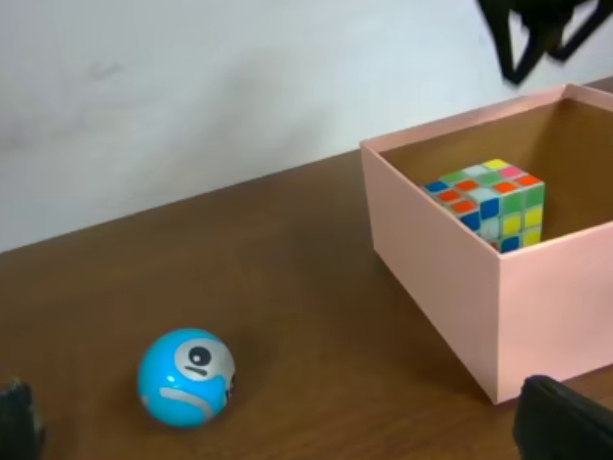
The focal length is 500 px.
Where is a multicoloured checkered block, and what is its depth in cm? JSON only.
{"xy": [491, 195], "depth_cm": 36.7}
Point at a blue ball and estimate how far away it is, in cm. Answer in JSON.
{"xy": [186, 371], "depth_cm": 28.4}
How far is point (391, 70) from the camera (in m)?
0.609
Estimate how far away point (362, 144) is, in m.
0.385
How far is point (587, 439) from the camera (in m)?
0.074
